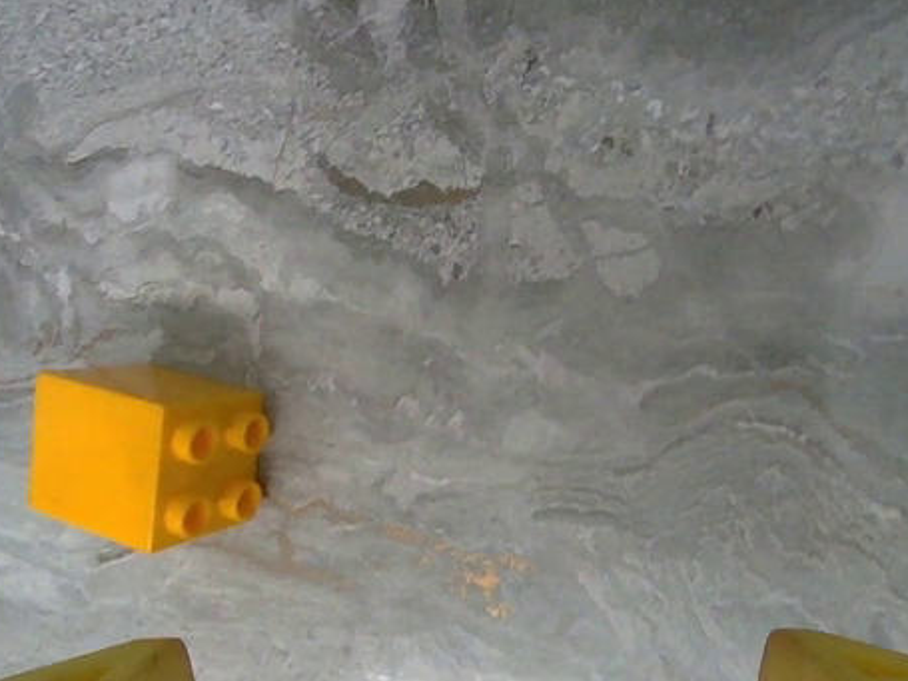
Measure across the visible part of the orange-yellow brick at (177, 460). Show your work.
Real size ≈ 4.9 cm
Edge pixels: (31, 450), (258, 467)
Apparent size = √((258 - 31)² + (467 - 450)²) = 228 px
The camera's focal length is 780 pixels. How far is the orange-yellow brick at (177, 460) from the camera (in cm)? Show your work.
Depth = focal length · real size / apparent size = 780 · 4.9 / 228 = 16.8 cm
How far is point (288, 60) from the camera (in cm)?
17.5
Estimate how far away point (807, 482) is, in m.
0.135
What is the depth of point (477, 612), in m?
0.163
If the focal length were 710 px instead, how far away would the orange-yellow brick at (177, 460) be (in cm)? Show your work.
Depth = focal length · real size / apparent size = 710 · 4.9 / 228 = 15.3 cm
